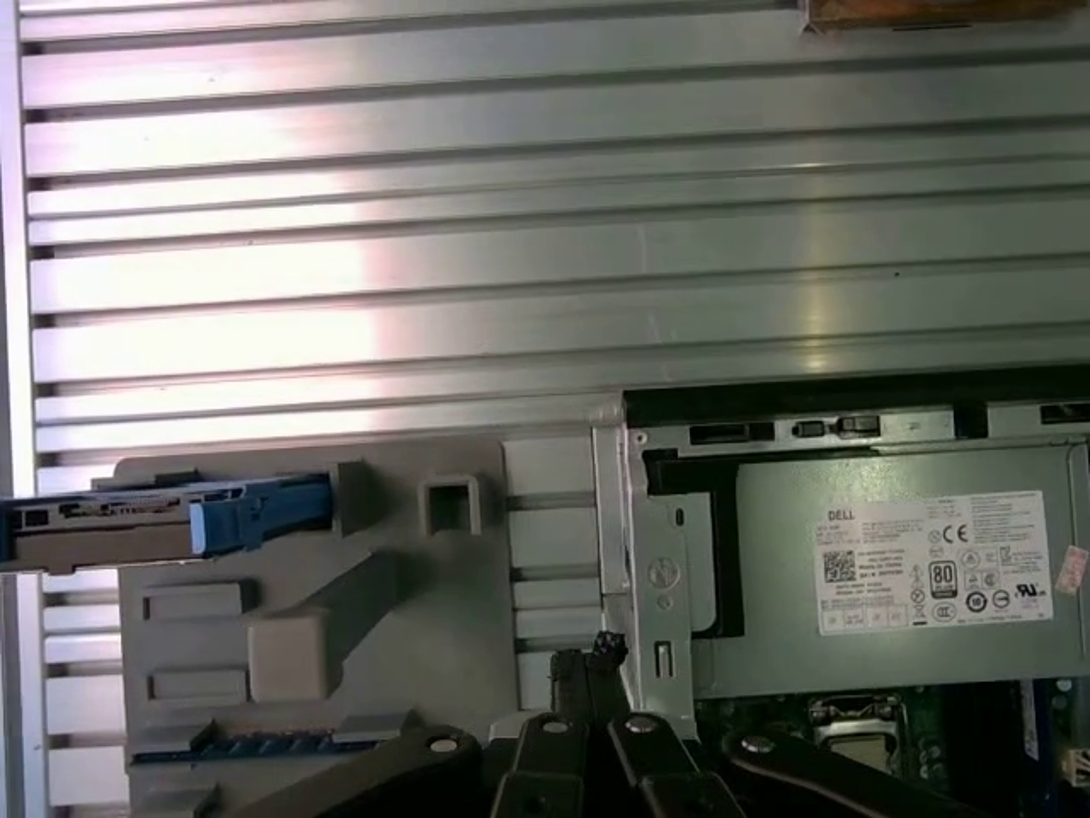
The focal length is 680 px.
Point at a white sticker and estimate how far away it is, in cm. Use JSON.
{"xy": [944, 561], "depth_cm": 21.9}
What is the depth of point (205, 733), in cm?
36.0
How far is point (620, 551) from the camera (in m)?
0.36
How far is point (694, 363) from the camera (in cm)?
37.9
